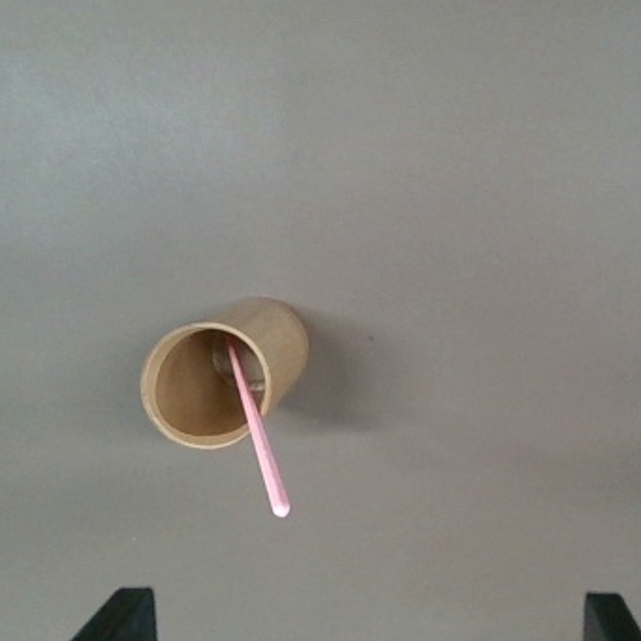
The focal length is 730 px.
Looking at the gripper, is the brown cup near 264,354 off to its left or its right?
left
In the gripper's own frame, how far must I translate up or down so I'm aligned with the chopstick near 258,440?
down by 2.7 cm
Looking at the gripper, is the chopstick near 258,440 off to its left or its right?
left
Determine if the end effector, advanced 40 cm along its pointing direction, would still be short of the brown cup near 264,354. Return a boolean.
false
